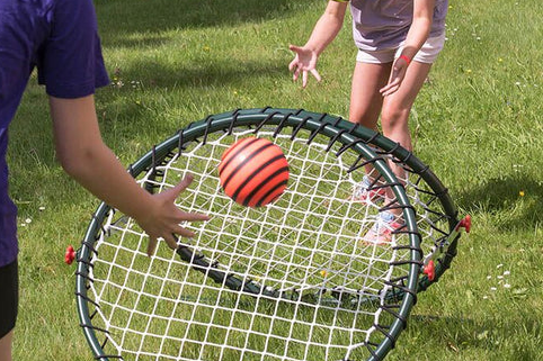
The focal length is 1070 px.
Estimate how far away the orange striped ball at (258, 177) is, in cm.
350.2
